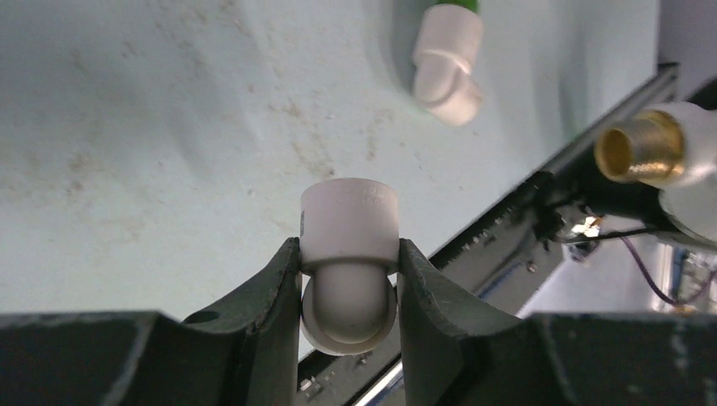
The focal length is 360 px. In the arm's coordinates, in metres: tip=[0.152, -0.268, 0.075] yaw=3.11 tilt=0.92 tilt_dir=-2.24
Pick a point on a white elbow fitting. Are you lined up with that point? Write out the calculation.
White elbow fitting: pixel (349, 206)
Where the gripper would land, going straight down: (281, 218)
Error right in the image ≈ -0.015 m (measured parallel to the ground, though from here the point appears right of the landing spot)
Error up in the image ≈ 0.021 m
Image right, in the arm's axes = (cos(yaw), sin(yaw)) = (cos(3.11), sin(3.11)) = (-1.000, 0.032)
Image up, in the arm's axes = (-sin(yaw), cos(yaw)) = (-0.032, -1.000)
Move = error right × image right + error up × image up = -0.015 × (-1.000, 0.032) + 0.021 × (-0.032, -1.000) = (0.014, -0.021) m
New position = tip + move = (0.152, -0.268) + (0.014, -0.021) = (0.166, -0.289) m
Distance to move = √(0.014² + (-0.021)²) = 0.025 m
Lined up (within 0.02 m)? 0.025 ≥ 0.02, so no
